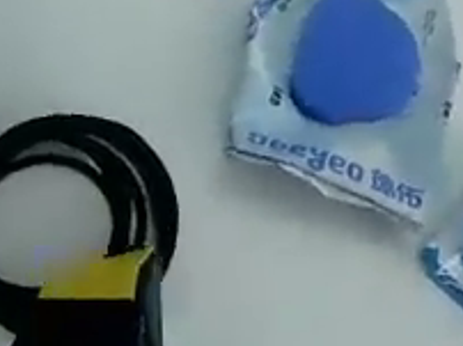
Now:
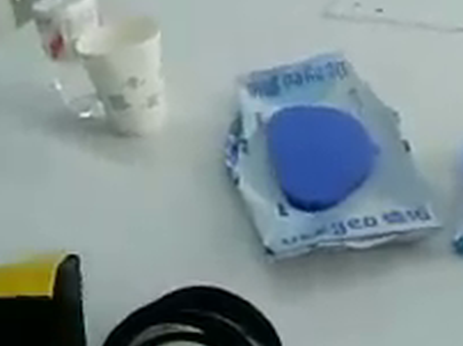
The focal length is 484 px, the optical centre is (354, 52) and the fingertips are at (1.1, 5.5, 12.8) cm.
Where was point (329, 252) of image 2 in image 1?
[290, 181]
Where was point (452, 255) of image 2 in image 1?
[414, 261]
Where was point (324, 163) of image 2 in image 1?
[353, 72]
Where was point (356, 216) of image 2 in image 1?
[345, 156]
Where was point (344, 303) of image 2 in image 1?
[274, 243]
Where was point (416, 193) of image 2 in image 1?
[424, 171]
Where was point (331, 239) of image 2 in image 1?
[301, 167]
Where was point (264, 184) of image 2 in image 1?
[278, 55]
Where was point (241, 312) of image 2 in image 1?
[157, 185]
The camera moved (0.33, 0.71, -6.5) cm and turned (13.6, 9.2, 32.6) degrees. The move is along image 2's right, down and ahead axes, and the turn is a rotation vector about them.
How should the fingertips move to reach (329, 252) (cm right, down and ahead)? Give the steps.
Match in image 1: (290, 181)
Lens distortion: too large to triangulate
Depth ≈ 27.6 cm
Right of the camera ≈ -1.5 cm
Down from the camera ≈ 12.2 cm
From the fingertips = (right, down, depth) - fingertips = (-1.5, 12.2, 27.6) - (1.1, 5.5, 12.8) = (-2.6, 6.7, 14.8) cm
Is that point where the fingertips would close? no
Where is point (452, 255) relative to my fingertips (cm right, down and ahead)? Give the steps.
Match in image 1: (414, 261)
Lens distortion: too large to triangulate
Depth ≈ 26.9 cm
Right of the camera ≈ 5.9 cm
Down from the camera ≈ 12.2 cm
From the fingertips = (right, down, depth) - fingertips = (5.9, 12.2, 26.9) - (1.1, 5.5, 12.8) = (4.8, 6.7, 14.1) cm
Is that point where the fingertips would close? no
